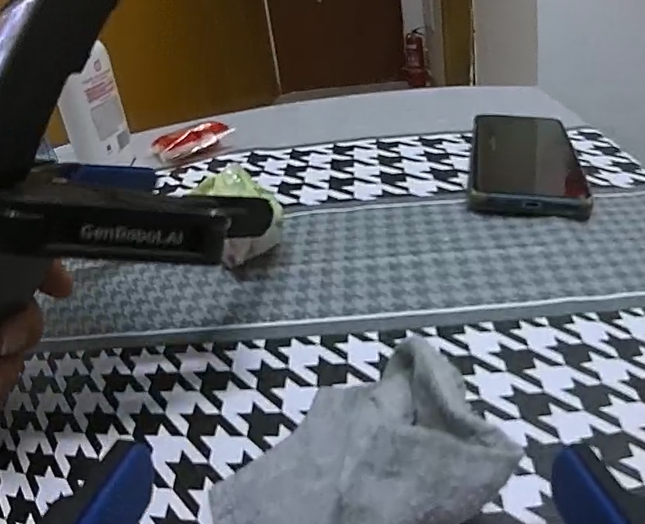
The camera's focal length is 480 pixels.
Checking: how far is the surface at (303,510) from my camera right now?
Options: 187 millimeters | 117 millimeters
117 millimeters

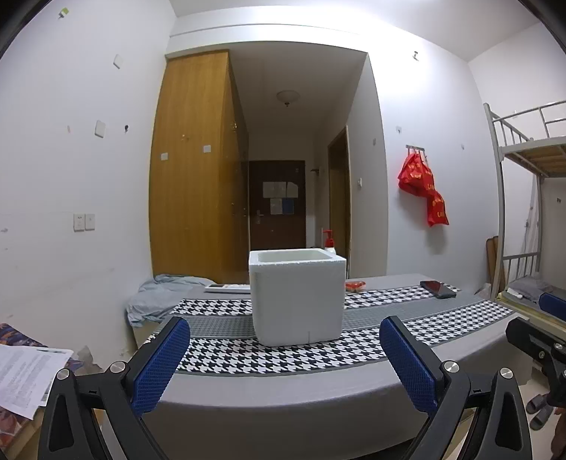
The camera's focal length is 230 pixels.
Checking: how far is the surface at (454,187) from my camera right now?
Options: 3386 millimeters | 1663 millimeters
1663 millimeters

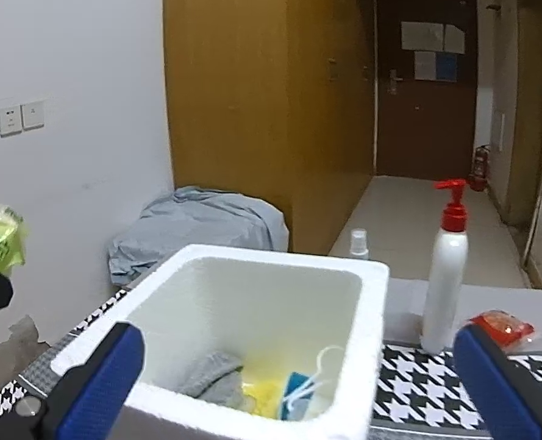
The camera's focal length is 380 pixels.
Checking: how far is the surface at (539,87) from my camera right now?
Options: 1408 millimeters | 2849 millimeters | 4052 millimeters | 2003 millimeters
2003 millimeters

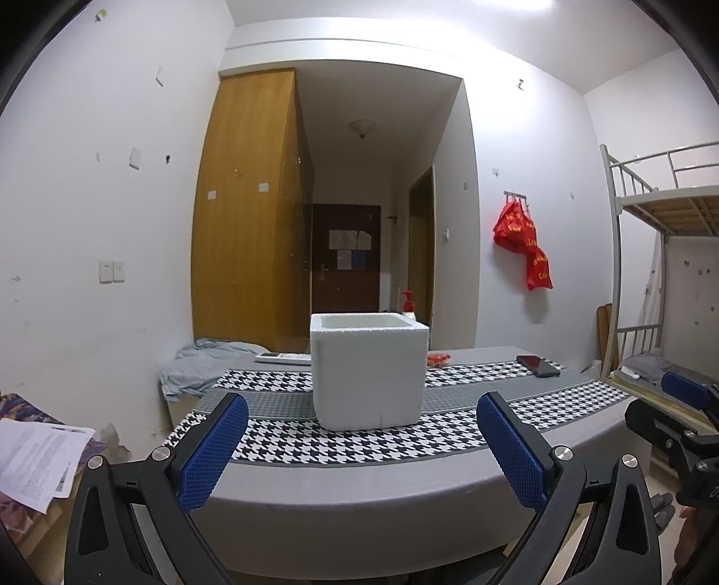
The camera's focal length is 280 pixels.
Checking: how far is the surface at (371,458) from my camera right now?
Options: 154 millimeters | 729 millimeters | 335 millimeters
335 millimeters

